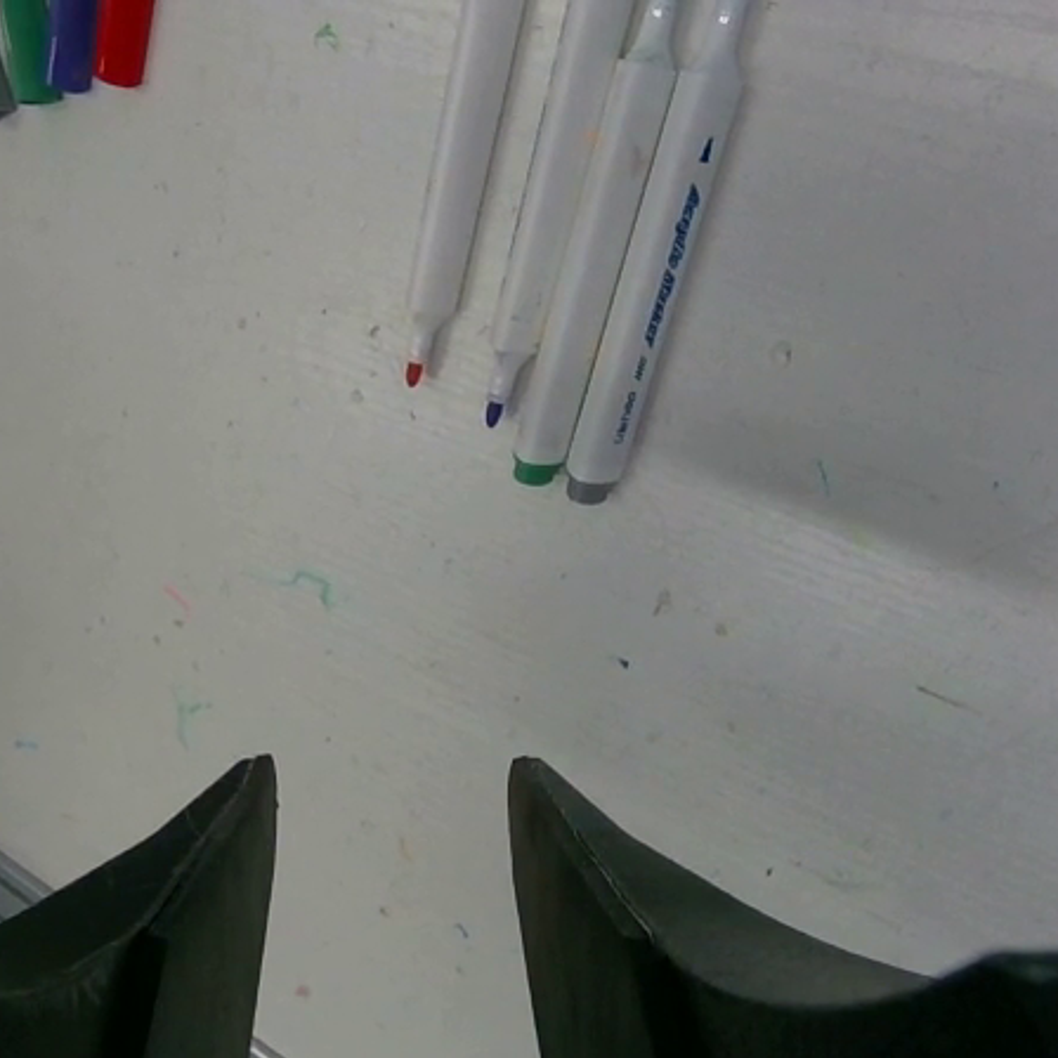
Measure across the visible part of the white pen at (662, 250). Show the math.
Physical size ≈ 1.3 cm
Endpoints: (632, 242), (691, 259)
Apparent size = √((691 − 632)² + (259 − 242)²) = 61 px
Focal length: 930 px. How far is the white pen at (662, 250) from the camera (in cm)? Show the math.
Distance from the camera = focal length × physical size / apparent size = 930 × 1.3 / 61 = 19.8 cm
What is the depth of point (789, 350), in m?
0.192
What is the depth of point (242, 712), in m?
0.324
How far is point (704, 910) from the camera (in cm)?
8.5
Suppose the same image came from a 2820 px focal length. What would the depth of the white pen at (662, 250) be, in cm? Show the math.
Distance from the camera = focal length × physical size / apparent size = 2820 × 1.3 / 61 = 60.1 cm
